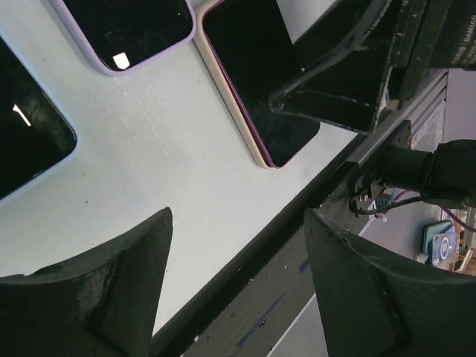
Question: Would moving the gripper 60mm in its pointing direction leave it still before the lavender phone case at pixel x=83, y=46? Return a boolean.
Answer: True

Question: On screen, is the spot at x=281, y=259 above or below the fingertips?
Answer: Below

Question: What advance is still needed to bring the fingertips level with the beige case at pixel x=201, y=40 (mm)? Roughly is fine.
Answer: 126

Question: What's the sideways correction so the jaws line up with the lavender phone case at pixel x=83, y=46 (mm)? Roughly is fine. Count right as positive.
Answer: -85

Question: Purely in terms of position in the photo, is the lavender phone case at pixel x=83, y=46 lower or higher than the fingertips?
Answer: Higher

